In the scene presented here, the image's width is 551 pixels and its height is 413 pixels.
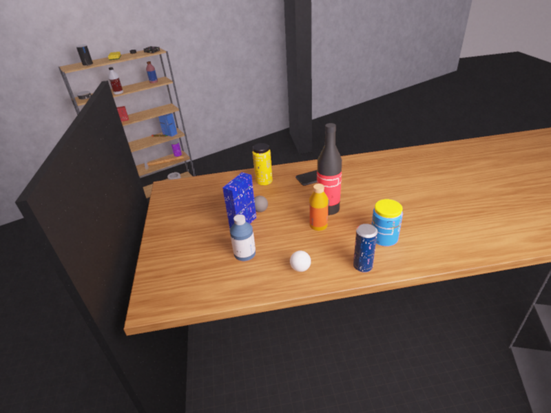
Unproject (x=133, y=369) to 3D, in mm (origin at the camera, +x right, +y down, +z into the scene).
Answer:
(-412, 472, 1068)

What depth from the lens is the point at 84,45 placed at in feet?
7.740

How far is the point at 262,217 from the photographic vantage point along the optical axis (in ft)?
4.045

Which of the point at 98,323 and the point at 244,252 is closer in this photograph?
the point at 98,323

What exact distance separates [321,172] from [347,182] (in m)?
0.271

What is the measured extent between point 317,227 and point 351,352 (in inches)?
38.33

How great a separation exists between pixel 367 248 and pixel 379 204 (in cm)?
16.6

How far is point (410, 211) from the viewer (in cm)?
120.7

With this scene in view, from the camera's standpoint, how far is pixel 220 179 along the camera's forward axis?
1.442 metres

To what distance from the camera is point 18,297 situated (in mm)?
2257

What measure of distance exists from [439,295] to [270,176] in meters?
1.319

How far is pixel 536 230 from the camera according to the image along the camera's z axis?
1.098 m

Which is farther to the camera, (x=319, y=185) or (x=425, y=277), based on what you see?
(x=319, y=185)

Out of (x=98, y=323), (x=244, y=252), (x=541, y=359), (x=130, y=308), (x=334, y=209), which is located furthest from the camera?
(x=541, y=359)

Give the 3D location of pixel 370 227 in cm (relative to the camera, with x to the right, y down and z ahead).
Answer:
(24.4, 5.4, 95.0)

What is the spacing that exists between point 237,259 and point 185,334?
3.386ft

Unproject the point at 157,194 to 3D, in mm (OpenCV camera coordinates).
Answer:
(-444, -45, 1386)

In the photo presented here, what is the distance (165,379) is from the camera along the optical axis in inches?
55.00

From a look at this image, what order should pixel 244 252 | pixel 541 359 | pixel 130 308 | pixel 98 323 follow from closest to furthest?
pixel 98 323, pixel 130 308, pixel 244 252, pixel 541 359

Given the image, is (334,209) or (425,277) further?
(334,209)

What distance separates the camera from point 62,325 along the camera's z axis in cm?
206.9

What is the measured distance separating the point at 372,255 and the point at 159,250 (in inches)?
24.93

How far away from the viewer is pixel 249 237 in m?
1.031
